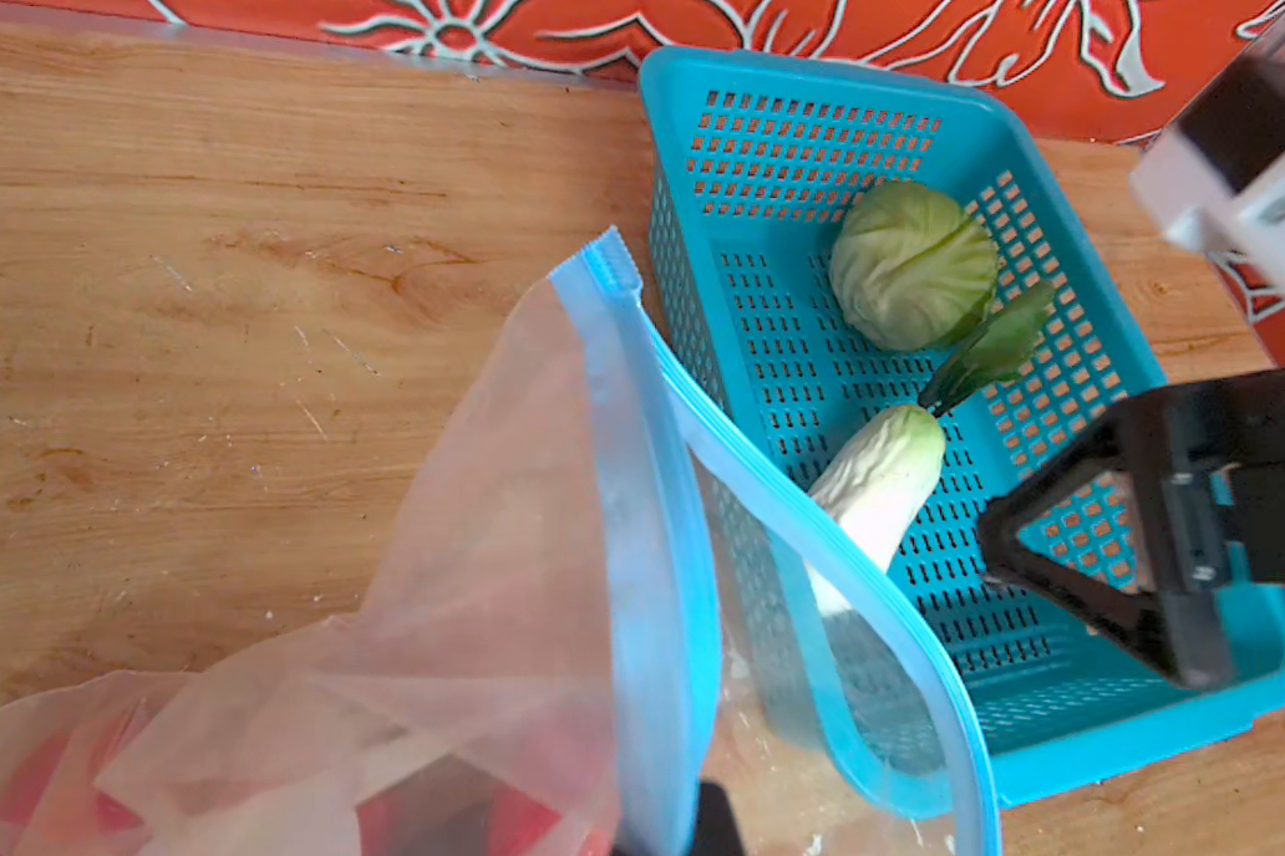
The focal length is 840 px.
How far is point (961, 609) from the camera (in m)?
0.455
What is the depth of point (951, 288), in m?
0.475
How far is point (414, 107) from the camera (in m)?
0.504
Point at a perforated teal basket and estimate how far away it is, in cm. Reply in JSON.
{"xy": [777, 134], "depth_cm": 49.9}
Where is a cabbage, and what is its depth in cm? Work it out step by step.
Position in the image: (918, 253)
Endpoints: (836, 243), (990, 298)
Size in pixels = √((990 − 836)² + (298 − 243)²) = 164 px
Physical size ≈ 9.2 cm
Depth = focal length × physical size ÷ size in pixels = 840 × 9.2 ÷ 164 = 47.1 cm
